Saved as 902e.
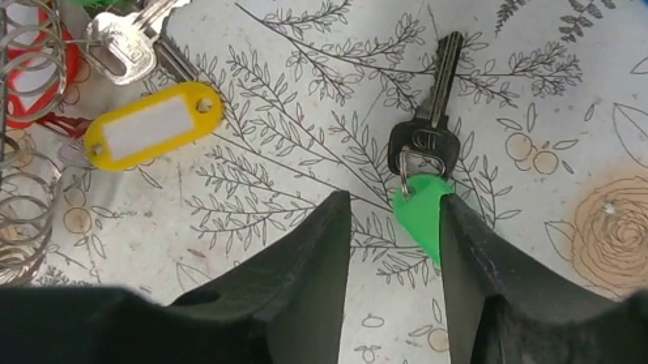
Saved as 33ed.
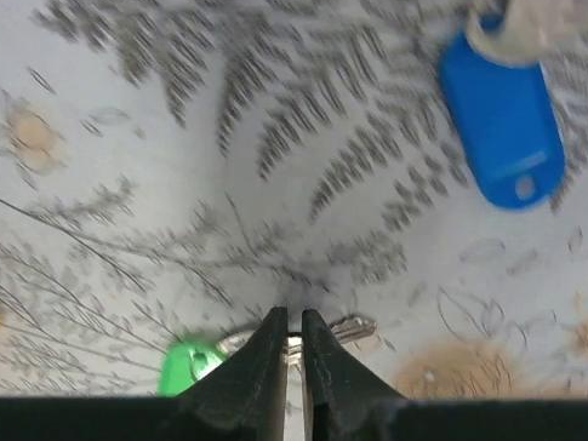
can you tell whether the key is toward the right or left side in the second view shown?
right
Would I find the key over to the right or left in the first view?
right
